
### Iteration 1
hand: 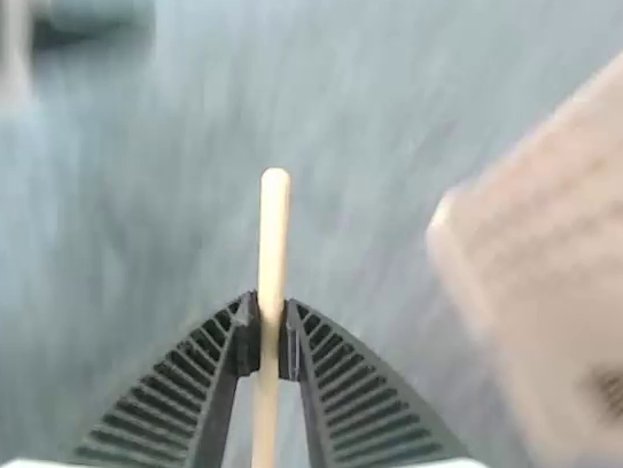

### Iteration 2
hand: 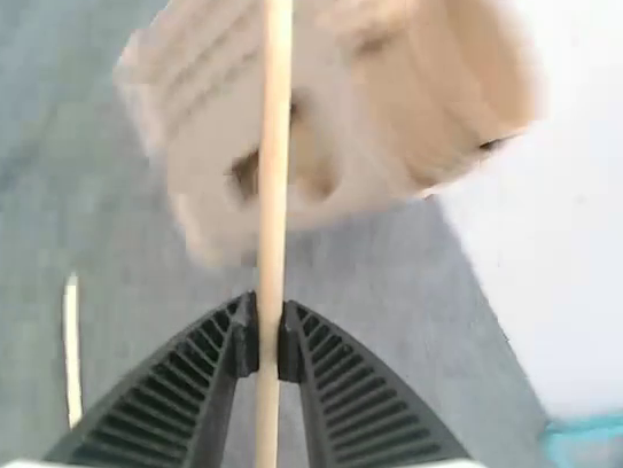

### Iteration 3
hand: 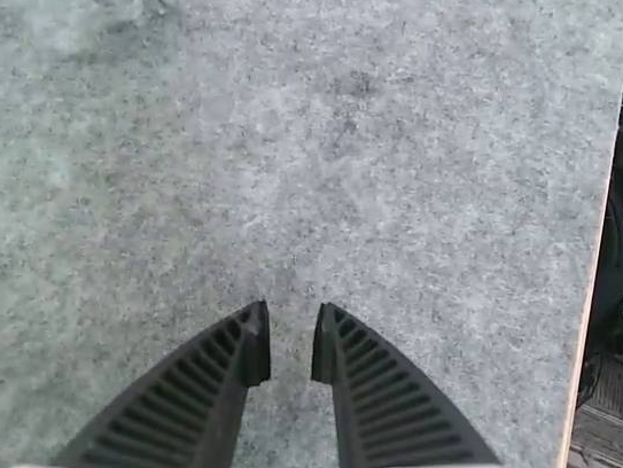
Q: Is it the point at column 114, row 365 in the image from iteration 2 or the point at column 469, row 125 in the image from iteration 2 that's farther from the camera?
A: Out of the point at column 114, row 365 in the image from iteration 2 and the point at column 469, row 125 in the image from iteration 2, the one further from the camera is the point at column 114, row 365 in the image from iteration 2.
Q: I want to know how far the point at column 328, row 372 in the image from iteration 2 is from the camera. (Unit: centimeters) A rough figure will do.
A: The scene depth at the point at column 328, row 372 in the image from iteration 2 is 11 cm.
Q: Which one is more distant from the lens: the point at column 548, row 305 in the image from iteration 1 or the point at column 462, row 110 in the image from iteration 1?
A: Between the point at column 548, row 305 in the image from iteration 1 and the point at column 462, row 110 in the image from iteration 1, the one lying at greater depth is the point at column 462, row 110 in the image from iteration 1.
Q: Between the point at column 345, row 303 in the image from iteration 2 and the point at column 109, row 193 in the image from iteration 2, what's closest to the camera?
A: In the depth comparison of the point at column 345, row 303 in the image from iteration 2 and the point at column 109, row 193 in the image from iteration 2, the closer one is the point at column 109, row 193 in the image from iteration 2.
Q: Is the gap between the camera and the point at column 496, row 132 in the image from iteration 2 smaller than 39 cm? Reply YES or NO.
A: YES
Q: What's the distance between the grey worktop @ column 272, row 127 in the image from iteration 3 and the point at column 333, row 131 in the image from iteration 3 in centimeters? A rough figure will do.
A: Taking depth into account, the grey worktop @ column 272, row 127 in the image from iteration 3 and the point at column 333, row 131 in the image from iteration 3 are 2 cm apart.
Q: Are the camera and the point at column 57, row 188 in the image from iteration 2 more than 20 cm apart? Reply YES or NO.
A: YES
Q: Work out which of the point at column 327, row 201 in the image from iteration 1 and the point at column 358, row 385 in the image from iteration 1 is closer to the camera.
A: In the depth comparison of the point at column 327, row 201 in the image from iteration 1 and the point at column 358, row 385 in the image from iteration 1, the closer one is the point at column 358, row 385 in the image from iteration 1.
